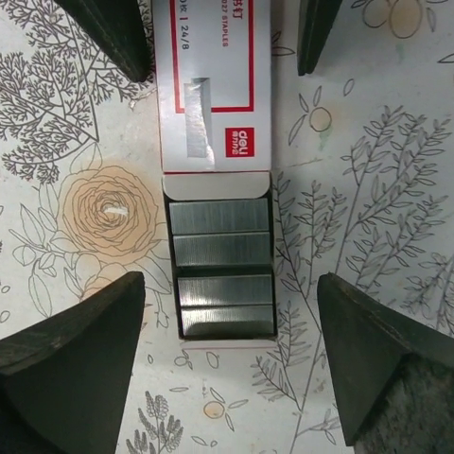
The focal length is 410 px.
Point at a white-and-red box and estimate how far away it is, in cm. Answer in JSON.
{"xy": [210, 32], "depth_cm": 13.1}
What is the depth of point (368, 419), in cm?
9.4
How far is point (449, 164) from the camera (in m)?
0.149
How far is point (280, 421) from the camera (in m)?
0.182
